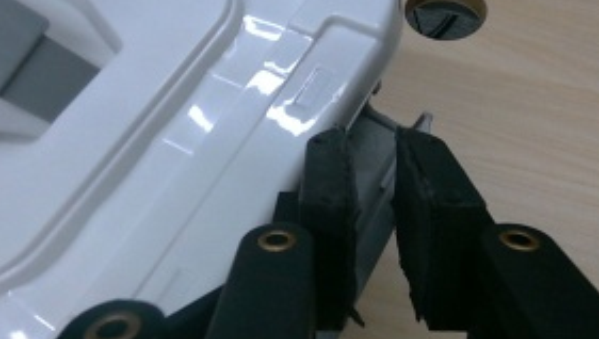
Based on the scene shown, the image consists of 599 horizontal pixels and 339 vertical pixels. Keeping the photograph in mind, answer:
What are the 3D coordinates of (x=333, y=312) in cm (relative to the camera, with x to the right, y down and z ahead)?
(0.6, 2.4, 7.9)

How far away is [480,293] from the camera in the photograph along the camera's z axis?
0.07 m

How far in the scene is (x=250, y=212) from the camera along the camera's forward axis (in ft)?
0.31

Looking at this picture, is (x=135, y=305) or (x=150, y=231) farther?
(x=150, y=231)

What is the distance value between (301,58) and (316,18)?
1.6 cm

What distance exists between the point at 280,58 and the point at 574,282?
0.281 ft

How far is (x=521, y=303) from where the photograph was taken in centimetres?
5.7

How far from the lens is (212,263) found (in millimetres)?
93

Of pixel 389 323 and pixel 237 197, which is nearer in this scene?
pixel 237 197

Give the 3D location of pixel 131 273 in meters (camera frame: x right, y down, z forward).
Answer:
(-0.033, 0.020, 0.095)

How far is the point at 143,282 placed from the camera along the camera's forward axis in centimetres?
9.4

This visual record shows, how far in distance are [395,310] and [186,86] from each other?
135 mm

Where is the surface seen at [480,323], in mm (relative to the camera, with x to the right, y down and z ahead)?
(29, 24, 73)

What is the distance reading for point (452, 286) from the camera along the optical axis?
0.08 metres

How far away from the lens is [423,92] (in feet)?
0.82

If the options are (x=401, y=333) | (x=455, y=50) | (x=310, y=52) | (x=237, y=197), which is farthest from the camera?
(x=455, y=50)

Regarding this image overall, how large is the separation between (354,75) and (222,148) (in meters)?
0.04

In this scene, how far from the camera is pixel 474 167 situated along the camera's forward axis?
0.746ft

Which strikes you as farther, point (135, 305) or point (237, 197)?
point (237, 197)

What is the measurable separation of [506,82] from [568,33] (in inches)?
2.01

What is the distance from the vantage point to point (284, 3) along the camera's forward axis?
0.15 meters

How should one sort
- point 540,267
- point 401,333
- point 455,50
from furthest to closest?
1. point 455,50
2. point 401,333
3. point 540,267

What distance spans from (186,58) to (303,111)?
48mm
